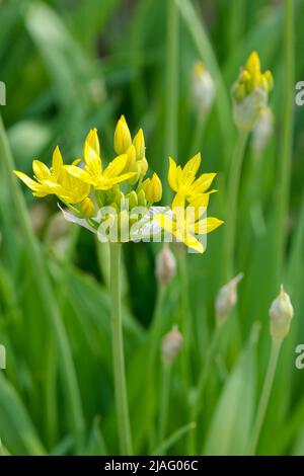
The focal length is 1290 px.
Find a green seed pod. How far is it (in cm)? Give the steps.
Pixel: (281, 315)
Edge pixels: (278, 339), (282, 285)
Size in the image = √((282 - 278)² + (339 - 285)²) = 54 px
Physical size ≈ 1.7 cm
Distance = focal length · physical size / size in the image = 1290 · 1.7 / 54 = 40.6 cm
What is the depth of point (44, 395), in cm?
52.3
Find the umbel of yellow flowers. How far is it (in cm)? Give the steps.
Pixel: (126, 192)
Edge pixels: (14, 172), (221, 221)
Size in the image = √((221 - 14)² + (221 - 172)²) = 213 px
Physical size ≈ 5.8 cm
Distance = focal length · physical size / size in the image = 1290 · 5.8 / 213 = 35.1 cm
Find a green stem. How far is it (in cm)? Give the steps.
Pixel: (120, 352)
Edge pixels: (114, 243), (124, 454)
Size in the image = √((124 - 114)² + (454 - 243)²) = 211 px
Physical size ≈ 6.3 cm
Distance = focal length · physical size / size in the image = 1290 · 6.3 / 211 = 38.5 cm
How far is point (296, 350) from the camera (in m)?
0.516
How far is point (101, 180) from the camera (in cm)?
34.7
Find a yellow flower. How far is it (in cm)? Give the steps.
Pixel: (250, 93)
Edge pixels: (244, 129), (256, 53)
Size in the image = √((256 - 244)² + (129 - 53)²) = 77 px
Physical size ≈ 2.6 cm
Distance = focal length · physical size / size in the image = 1290 · 2.6 / 77 = 43.6 cm
